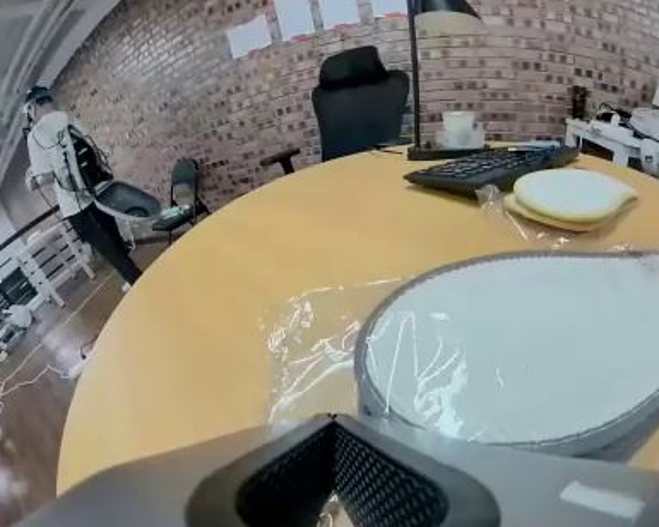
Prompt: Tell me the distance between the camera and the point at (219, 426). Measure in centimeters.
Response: Approximately 12.2 cm.

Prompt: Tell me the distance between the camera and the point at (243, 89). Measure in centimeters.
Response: Approximately 162.6 cm.

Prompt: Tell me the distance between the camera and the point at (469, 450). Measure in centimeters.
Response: Approximately 6.2 cm.

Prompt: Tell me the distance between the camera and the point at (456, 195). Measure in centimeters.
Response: Approximately 32.5 cm.

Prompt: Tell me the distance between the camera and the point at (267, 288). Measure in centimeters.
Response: Approximately 23.1 cm.

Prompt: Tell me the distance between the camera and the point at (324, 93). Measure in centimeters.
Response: Approximately 126.1 cm.

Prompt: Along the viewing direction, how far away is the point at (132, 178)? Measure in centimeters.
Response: 237.1 cm from the camera.

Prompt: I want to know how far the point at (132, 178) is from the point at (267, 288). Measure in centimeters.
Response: Somewhere around 312.5 cm.

